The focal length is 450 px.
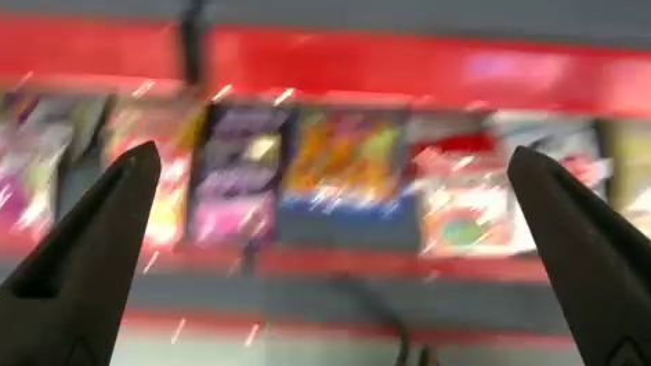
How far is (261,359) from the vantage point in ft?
3.273

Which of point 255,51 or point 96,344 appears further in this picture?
point 255,51

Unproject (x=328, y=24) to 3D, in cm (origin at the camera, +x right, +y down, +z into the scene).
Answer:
(0.1, -8.3, 23.5)

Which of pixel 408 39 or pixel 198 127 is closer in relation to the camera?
pixel 408 39

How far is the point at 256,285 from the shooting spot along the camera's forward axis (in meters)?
0.967

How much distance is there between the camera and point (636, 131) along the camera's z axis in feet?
2.278

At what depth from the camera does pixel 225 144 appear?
645 mm

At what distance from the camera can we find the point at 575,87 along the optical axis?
0.255m

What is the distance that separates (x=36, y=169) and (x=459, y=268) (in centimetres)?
60.2

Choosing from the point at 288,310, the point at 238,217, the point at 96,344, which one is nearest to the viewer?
the point at 96,344

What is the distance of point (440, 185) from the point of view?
621mm

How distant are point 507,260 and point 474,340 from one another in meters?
0.463

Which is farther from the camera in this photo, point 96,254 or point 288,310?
point 288,310

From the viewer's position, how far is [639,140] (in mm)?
691

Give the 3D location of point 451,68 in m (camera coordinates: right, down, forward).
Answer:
(0.067, -0.061, 0.245)

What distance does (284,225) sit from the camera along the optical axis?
61.2 cm

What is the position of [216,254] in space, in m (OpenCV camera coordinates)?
(-0.149, 0.098, 0.605)

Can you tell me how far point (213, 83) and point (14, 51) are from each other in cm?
11.3

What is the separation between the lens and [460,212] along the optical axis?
621 mm

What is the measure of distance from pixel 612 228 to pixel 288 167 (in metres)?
0.538

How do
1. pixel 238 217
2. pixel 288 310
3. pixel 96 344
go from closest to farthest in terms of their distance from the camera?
pixel 96 344 < pixel 238 217 < pixel 288 310

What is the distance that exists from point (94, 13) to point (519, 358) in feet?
3.567

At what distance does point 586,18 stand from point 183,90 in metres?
0.226
